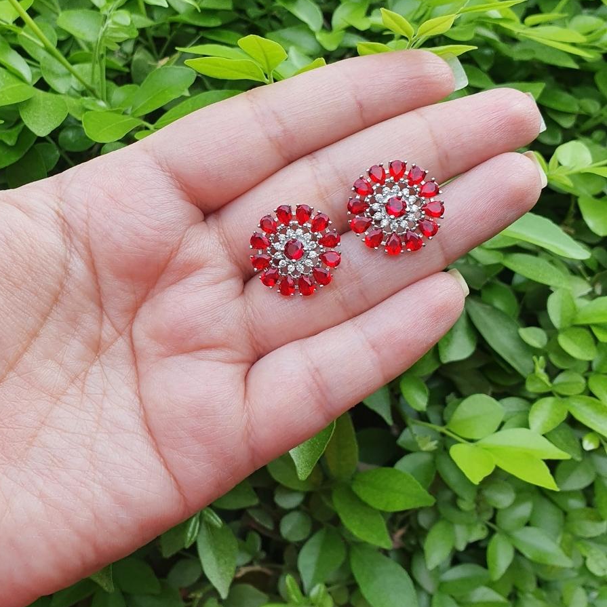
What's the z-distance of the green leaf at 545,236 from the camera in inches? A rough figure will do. 10
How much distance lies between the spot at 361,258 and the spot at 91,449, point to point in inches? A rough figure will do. 3
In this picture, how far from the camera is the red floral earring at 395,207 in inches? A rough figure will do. 10
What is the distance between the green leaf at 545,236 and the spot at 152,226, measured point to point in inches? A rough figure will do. 4
